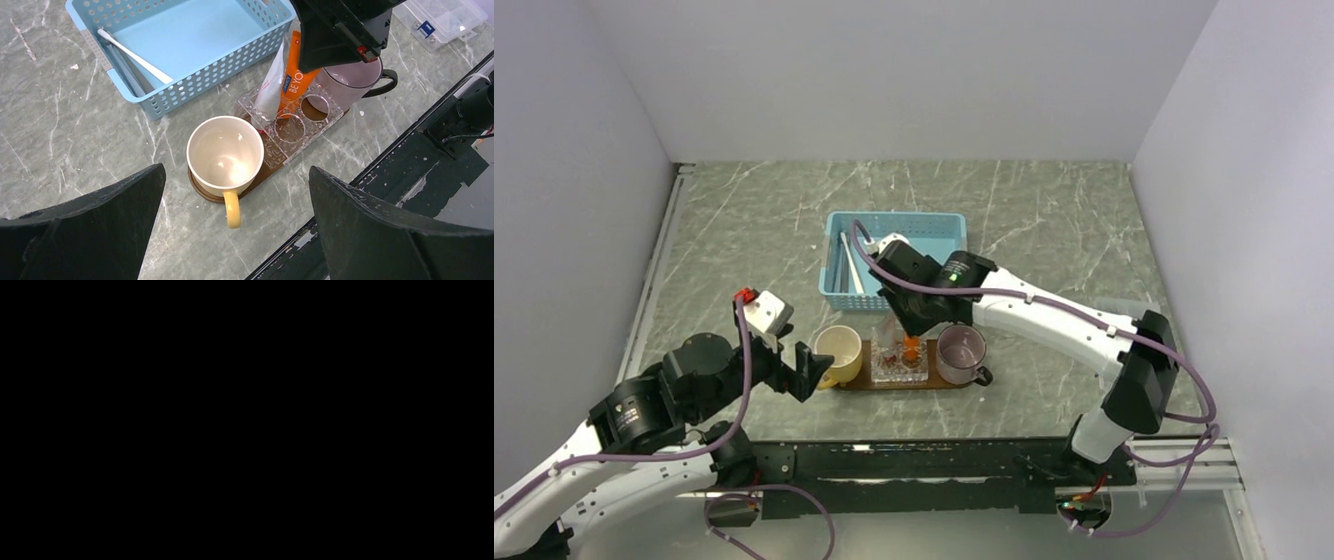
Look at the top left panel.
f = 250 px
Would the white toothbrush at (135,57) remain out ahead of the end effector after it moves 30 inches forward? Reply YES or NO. NO.
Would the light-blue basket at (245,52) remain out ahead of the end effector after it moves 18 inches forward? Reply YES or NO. NO.
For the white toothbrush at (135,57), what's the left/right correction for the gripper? Left 183 millimetres.
